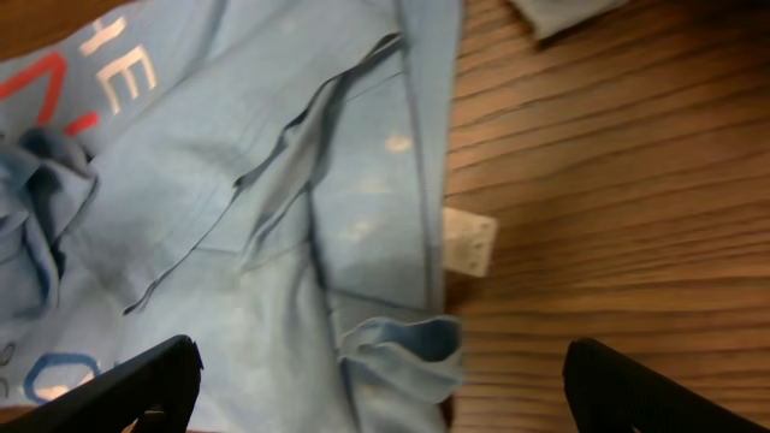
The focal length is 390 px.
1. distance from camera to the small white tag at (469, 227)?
~16.9 centimetres
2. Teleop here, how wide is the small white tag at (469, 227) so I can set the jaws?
~2.1 centimetres
